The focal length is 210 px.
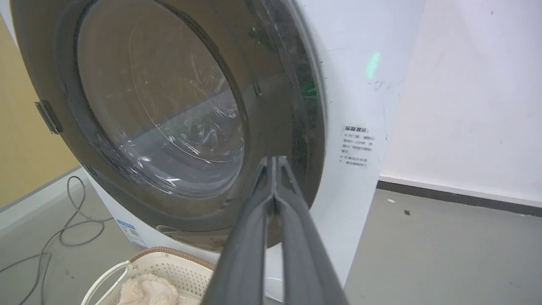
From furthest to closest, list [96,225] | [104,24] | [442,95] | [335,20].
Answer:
[96,225] > [442,95] > [104,24] > [335,20]

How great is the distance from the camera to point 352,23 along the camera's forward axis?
0.544 feet

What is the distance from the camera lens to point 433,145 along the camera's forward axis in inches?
26.18

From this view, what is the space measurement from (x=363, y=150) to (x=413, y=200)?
72.6 centimetres

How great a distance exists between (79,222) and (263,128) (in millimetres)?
935

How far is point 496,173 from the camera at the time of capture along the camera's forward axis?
645 mm

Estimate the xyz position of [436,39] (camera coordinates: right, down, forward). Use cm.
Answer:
(44.0, -29.8, 52.8)

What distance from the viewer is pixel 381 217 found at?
715 millimetres

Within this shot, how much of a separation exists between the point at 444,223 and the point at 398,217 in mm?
147

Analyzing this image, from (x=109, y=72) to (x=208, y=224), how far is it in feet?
0.966

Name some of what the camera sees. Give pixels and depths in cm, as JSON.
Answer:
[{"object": "white wall", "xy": [465, 84], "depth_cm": 55.5}]

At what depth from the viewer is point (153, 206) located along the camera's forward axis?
392 mm

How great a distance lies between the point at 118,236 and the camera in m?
0.698

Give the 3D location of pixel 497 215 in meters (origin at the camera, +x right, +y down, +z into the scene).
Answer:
(0.793, 0.223, 0.681)

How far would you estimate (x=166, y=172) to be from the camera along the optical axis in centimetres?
38.9

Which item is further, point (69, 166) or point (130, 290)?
point (69, 166)

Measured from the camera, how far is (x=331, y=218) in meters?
0.287

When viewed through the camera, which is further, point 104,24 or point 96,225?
point 96,225
